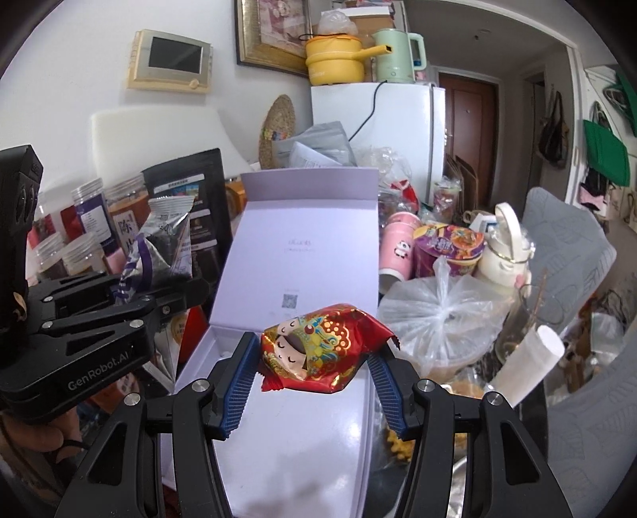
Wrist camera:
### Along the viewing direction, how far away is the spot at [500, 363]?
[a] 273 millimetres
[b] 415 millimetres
a

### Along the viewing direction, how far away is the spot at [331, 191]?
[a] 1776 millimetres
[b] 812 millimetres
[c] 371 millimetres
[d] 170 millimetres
c

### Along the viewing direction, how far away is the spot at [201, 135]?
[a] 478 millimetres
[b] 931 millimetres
a

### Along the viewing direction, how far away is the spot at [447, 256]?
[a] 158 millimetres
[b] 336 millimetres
b

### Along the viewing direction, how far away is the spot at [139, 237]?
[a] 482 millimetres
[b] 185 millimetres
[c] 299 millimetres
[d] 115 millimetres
d

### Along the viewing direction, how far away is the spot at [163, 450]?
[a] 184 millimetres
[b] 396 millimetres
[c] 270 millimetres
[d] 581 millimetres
a

